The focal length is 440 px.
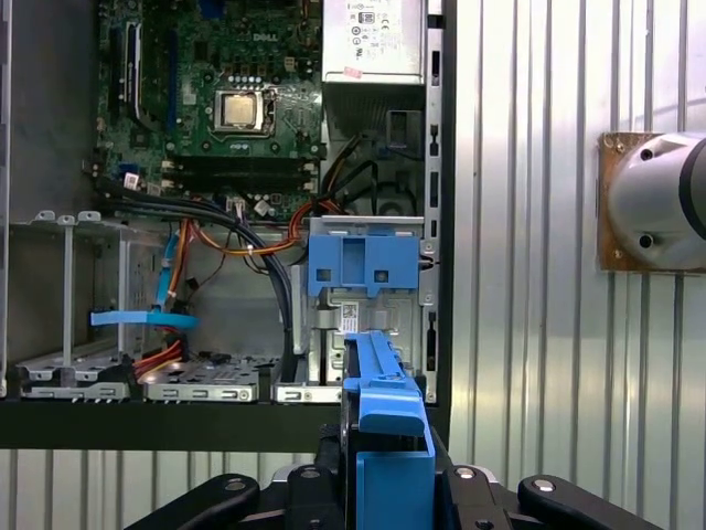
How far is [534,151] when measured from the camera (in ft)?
1.633

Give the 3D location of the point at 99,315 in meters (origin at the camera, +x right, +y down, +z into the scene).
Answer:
(-0.171, 0.030, 0.292)

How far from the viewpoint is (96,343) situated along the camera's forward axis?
0.422 meters

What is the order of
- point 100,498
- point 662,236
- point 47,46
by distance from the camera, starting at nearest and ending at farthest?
point 47,46, point 662,236, point 100,498

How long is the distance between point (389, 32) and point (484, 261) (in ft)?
0.869

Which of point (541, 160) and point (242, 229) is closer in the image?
point (242, 229)

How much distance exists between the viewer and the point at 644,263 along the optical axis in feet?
1.579

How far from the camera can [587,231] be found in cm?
49.7

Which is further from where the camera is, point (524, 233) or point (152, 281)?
point (524, 233)

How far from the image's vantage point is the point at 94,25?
18.20 inches

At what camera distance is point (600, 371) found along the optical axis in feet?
1.632

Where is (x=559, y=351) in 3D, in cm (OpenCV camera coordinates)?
(23.6, 9.3, 49.7)

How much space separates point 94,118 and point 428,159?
0.370 metres

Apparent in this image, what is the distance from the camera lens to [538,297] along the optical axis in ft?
1.628

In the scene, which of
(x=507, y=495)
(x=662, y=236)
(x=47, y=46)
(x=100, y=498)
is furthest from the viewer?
(x=100, y=498)

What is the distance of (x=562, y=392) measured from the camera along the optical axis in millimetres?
497

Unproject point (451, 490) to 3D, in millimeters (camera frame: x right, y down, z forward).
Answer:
(23, 52, 102)

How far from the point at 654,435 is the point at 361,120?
484 millimetres

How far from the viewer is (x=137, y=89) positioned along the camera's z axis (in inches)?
15.73

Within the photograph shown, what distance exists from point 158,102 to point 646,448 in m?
0.656

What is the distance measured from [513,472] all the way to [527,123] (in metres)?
0.400

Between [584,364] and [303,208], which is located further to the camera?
[584,364]

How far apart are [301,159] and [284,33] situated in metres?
0.140
